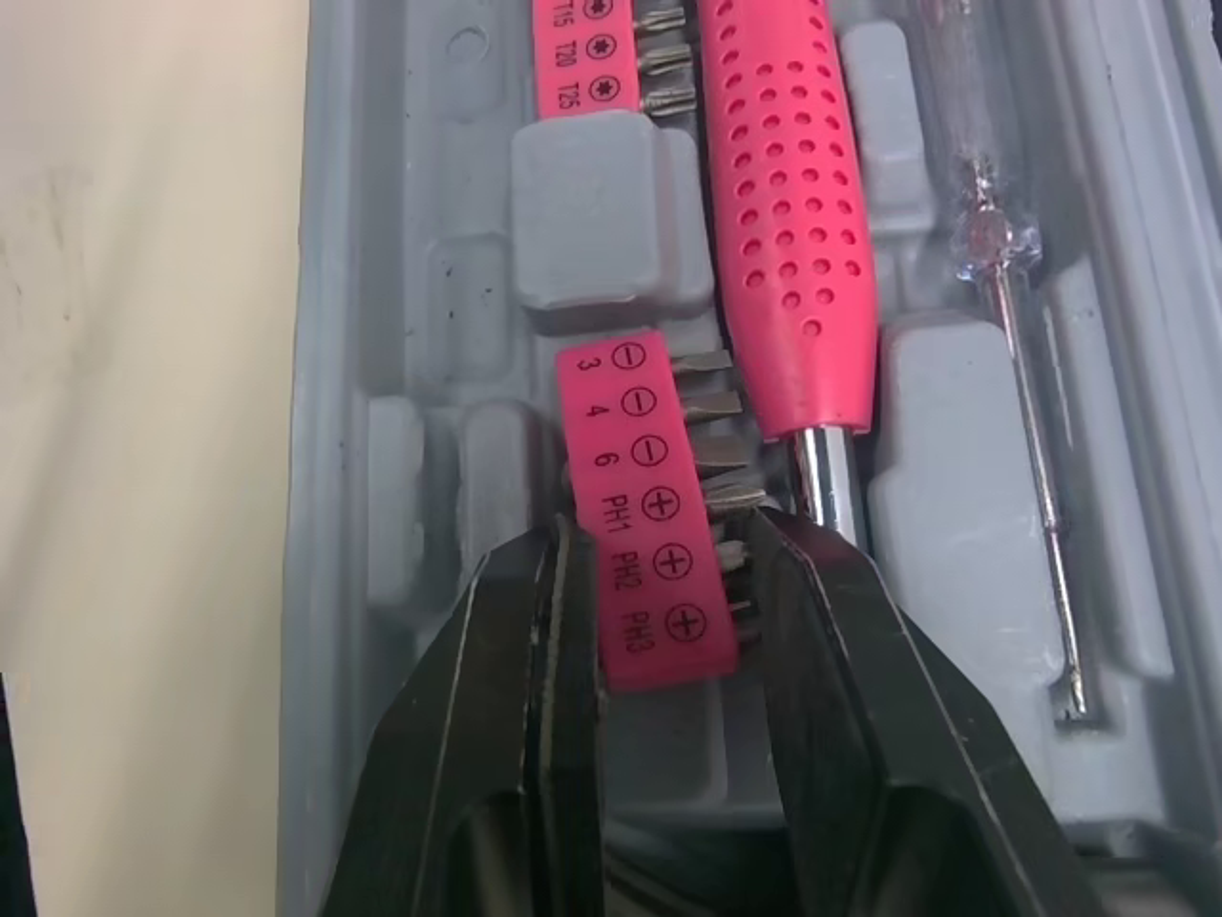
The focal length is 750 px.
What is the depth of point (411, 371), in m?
0.120
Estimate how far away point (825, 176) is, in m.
0.105
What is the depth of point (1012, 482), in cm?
9.7
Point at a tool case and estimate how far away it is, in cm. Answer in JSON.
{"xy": [430, 335], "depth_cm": 12.2}
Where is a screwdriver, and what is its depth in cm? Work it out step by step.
Location: (795, 258)
Endpoints: (718, 276), (870, 263)
Size in pixels = √((870 - 718)² + (276 - 263)²) = 153 px
True size ≈ 2.1 cm
Depth = focal length · true size / size in pixels = 750 · 2.1 / 153 = 10.3 cm
